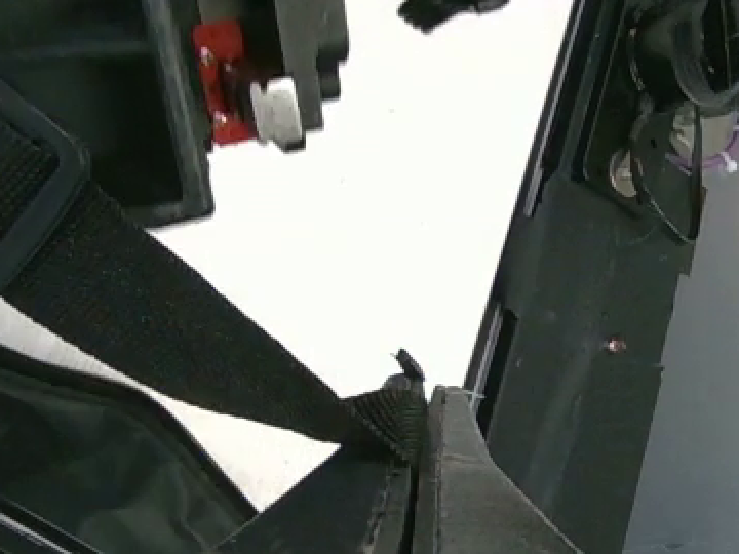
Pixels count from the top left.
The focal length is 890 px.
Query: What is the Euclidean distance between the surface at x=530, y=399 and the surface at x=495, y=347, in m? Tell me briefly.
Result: Straight-line distance, the surface at x=530, y=399 to the surface at x=495, y=347: 0.040 metres.
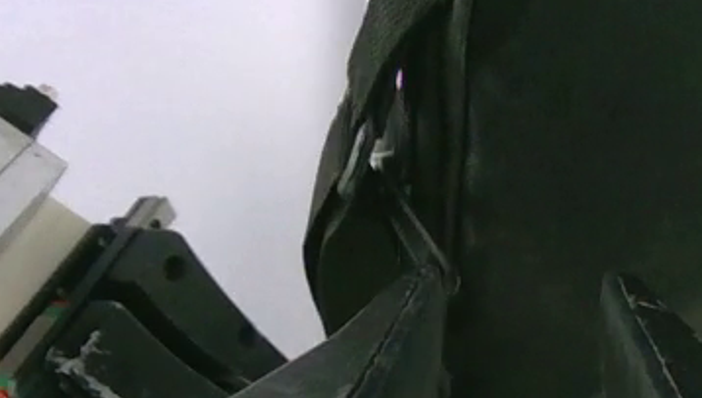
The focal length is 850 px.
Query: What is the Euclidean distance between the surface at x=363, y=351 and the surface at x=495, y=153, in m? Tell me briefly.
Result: Straight-line distance, the surface at x=363, y=351 to the surface at x=495, y=153: 0.042 metres.
